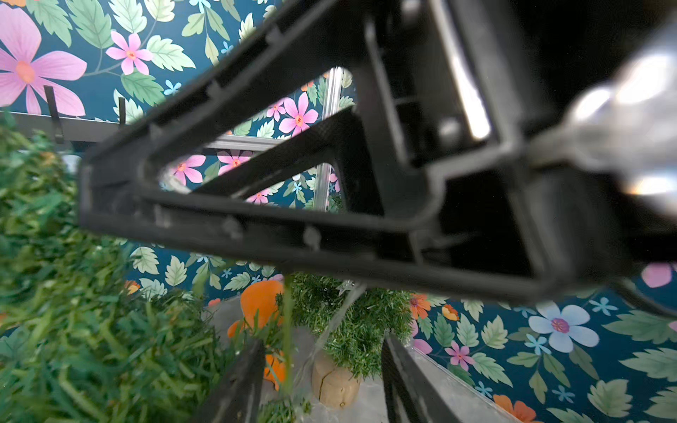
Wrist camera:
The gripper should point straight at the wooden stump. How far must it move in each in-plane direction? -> 1.4 centimetres to the right and 34.7 centimetres down in the gripper's frame.
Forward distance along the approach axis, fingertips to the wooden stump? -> About 18.2 centimetres.
